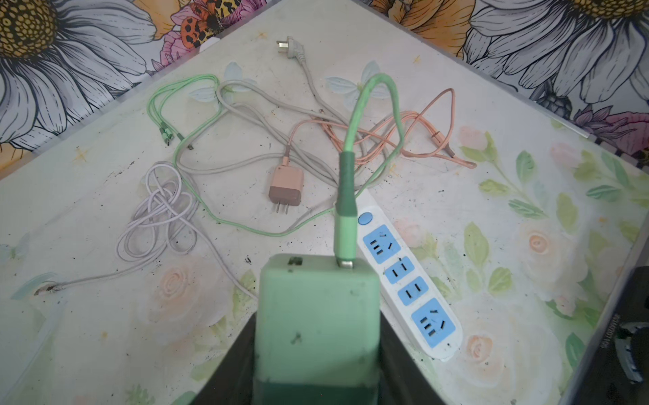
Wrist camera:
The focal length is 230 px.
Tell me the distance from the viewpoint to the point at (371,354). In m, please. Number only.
0.072
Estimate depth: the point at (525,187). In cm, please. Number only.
32.4
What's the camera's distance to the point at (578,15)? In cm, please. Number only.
33.7
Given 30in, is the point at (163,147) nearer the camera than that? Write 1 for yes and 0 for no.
1
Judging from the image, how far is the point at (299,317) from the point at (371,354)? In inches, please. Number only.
1.0
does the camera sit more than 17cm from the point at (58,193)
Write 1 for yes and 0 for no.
1
